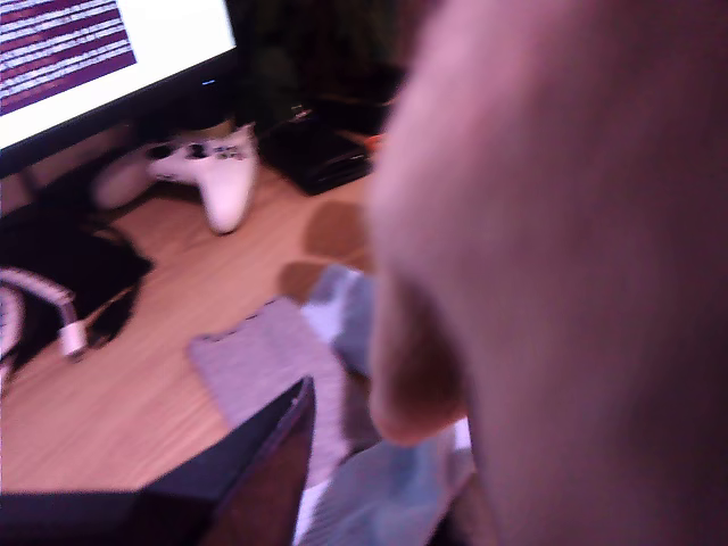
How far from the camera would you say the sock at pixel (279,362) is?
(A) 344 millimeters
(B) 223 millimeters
(A)
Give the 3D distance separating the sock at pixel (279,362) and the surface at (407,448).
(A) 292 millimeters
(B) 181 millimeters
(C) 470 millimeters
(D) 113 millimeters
(D)
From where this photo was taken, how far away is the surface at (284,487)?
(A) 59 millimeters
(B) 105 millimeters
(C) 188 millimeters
(B)
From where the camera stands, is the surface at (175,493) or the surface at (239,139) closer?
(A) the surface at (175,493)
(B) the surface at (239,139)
(A)
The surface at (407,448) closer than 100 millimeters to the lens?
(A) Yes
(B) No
(B)
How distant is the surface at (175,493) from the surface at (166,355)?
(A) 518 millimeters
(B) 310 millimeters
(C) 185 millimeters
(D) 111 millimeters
(B)
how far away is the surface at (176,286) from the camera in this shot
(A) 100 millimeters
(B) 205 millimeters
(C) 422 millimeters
(C)
